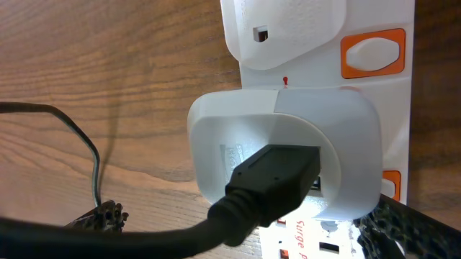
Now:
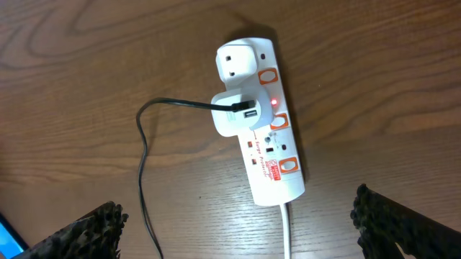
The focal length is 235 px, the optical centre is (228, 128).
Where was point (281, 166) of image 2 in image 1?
out of view
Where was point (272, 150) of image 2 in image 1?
[336, 249]
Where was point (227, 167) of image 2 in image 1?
hidden
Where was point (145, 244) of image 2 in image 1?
out of view
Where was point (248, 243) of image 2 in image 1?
out of view
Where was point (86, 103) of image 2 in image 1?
[26, 61]
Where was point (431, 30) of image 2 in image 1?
out of view
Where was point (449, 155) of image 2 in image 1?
out of view
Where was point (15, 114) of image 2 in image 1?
out of view
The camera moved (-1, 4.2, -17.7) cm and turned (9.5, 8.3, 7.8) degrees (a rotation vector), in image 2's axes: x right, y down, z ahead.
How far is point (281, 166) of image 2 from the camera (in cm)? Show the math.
Same point in image 1: out of view, so can't triangulate
Depth ≈ 28.1 cm
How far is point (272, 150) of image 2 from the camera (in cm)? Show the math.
Same point in image 1: (336, 249)
Lens distortion: small
With the camera's turn undone = (336, 249) rotated by (-9.5, -8.3, -7.8) degrees = (324, 279)
Parallax in y = 279 − 150 = 129 px
Pixels from centre = 279 − 128 = 151 px
Depth = (focal length × move down − pixels from centre × move ahead) / parallax = (235 × 4.2 − 151 × (-17.7)) / 129 = (987 − (-2672.7)) / 129 = 3659.7 / 129 = 28.4 cm
